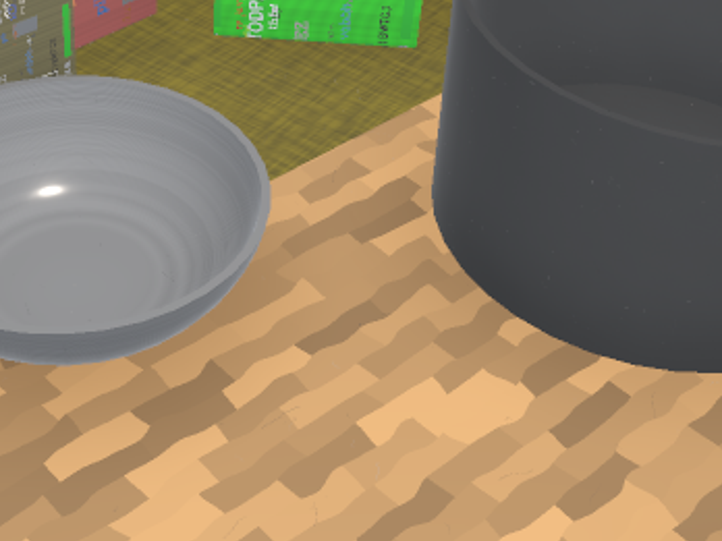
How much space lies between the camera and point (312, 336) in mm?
473

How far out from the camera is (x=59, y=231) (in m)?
0.495

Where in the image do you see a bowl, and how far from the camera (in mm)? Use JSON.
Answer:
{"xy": [65, 216], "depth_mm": 500}

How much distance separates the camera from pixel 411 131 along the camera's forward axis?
1.846ft

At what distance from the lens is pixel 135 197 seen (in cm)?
50.4
